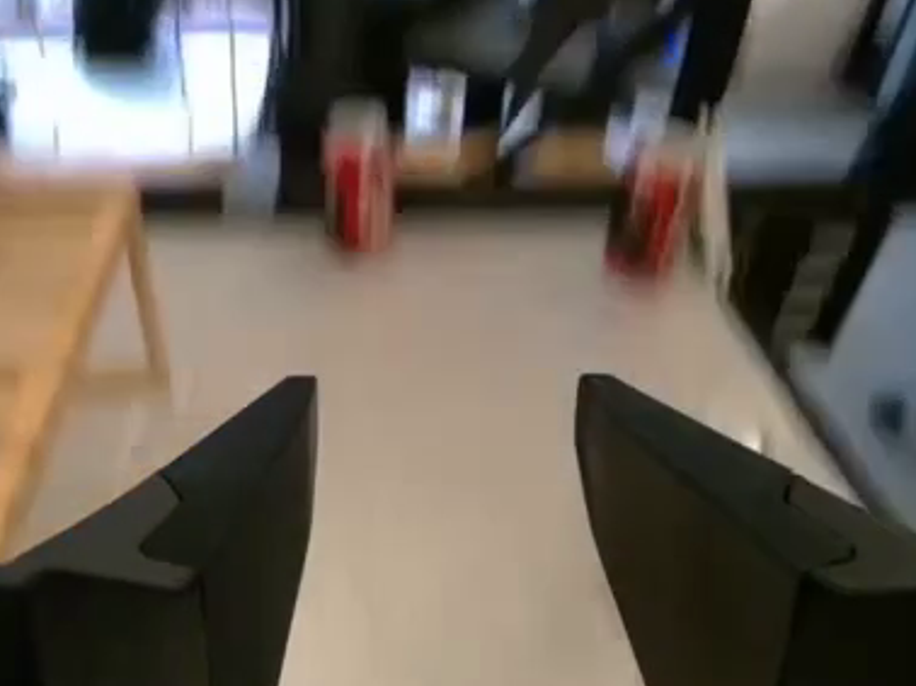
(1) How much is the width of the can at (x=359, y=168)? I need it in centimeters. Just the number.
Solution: 5.8
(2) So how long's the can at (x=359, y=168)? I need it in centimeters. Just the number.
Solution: 13.4
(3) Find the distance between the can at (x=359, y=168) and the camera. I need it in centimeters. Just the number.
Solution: 65.5
